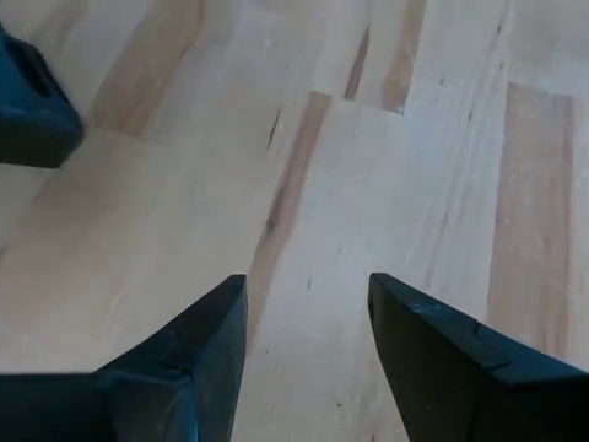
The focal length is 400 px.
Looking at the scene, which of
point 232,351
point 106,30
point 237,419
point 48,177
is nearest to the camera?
point 232,351

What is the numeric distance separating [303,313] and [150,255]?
61 millimetres

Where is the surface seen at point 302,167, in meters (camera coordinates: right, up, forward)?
(0.003, 0.022, 0.165)

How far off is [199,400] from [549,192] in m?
0.166

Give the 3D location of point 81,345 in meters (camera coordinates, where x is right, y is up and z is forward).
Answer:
(-0.073, -0.043, 0.132)

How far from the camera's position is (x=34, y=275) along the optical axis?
0.458 feet

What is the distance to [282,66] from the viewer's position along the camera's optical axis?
0.603 ft

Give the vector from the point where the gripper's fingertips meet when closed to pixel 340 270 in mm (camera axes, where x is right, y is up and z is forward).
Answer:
(12, 0, 40)

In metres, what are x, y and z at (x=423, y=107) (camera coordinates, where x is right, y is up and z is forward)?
(0.058, 0.051, 0.181)

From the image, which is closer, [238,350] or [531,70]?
[238,350]

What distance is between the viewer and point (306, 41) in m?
0.191

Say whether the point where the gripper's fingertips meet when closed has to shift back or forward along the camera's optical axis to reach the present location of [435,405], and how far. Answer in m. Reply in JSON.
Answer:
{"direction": "back", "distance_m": 0.036}

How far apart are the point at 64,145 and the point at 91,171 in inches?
1.75

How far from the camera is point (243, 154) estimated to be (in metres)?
0.165

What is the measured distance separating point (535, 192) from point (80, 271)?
183 mm

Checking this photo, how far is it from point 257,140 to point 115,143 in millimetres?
59

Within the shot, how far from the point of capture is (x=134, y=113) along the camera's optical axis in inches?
6.63

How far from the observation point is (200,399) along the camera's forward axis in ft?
0.204

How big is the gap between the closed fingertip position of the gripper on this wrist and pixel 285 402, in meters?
0.047

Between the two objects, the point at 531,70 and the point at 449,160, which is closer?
the point at 449,160

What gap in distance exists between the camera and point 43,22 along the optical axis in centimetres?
18.4

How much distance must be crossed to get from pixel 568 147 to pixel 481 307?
0.284 feet

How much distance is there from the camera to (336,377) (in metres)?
0.135

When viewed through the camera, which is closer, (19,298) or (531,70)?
(19,298)

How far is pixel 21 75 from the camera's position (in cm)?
10.1

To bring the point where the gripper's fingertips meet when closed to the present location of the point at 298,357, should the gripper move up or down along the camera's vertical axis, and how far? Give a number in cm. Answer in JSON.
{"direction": "down", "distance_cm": 2.8}

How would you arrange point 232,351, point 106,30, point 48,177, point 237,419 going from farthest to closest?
point 106,30 → point 48,177 → point 237,419 → point 232,351
